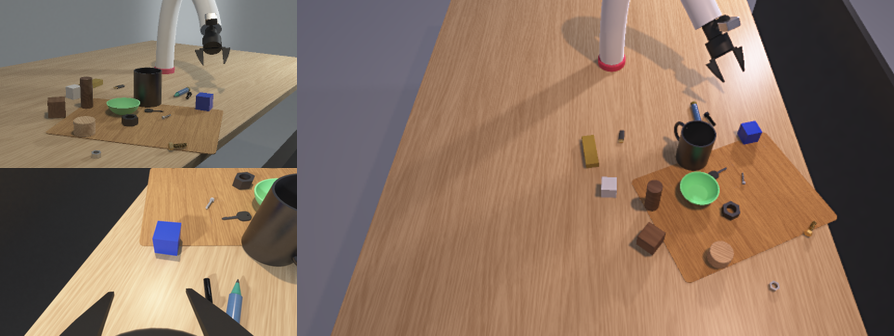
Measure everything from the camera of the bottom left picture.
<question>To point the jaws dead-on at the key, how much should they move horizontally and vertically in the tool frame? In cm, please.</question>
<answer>18.8 centimeters to the right, 4.6 centimeters up</answer>
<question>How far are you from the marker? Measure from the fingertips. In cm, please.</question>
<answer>14.2 centimeters</answer>
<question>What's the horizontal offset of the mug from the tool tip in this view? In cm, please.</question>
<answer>16.5 centimeters to the right</answer>
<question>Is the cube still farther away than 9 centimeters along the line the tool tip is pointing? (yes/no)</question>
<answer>yes</answer>
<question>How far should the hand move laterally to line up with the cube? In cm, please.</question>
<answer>3.1 centimeters to the right</answer>
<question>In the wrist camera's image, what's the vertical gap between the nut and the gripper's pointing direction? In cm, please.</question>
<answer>11.6 centimeters up</answer>
